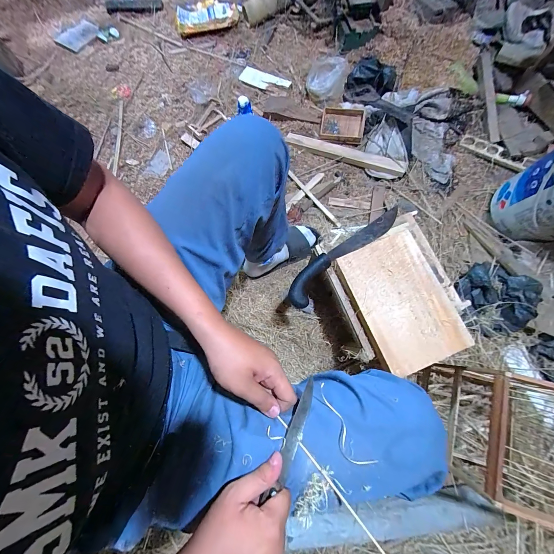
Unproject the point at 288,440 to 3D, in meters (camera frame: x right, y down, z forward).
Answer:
(0.014, 0.192, 0.305)

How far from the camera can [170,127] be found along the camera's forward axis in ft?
3.32

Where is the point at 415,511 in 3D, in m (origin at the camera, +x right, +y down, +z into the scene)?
(0.344, 0.581, 0.644)

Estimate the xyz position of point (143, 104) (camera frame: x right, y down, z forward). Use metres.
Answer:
(-0.538, -0.695, 1.047)

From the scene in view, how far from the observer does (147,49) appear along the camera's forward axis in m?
1.11

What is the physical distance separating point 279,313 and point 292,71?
1.01m

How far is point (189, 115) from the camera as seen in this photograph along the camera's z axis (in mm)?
1031

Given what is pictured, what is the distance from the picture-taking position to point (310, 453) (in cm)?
30.3

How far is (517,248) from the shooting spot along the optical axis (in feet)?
2.87

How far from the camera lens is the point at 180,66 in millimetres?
1106

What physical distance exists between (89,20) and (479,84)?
1706mm

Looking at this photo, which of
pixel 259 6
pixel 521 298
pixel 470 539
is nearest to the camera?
pixel 470 539

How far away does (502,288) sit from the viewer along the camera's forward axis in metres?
0.84

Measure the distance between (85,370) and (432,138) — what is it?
4.035ft

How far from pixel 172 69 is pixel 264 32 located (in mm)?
436

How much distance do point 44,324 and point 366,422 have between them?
317 millimetres

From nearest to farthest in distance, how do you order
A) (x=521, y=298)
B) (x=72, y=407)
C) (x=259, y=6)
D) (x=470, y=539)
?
(x=72, y=407), (x=470, y=539), (x=521, y=298), (x=259, y=6)

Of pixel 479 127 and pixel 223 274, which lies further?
pixel 479 127

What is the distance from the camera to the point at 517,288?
812 millimetres

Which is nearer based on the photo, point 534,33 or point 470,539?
point 470,539

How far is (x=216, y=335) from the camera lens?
1.007 ft

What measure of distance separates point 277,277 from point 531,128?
1155mm

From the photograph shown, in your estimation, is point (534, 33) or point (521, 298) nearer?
point (521, 298)
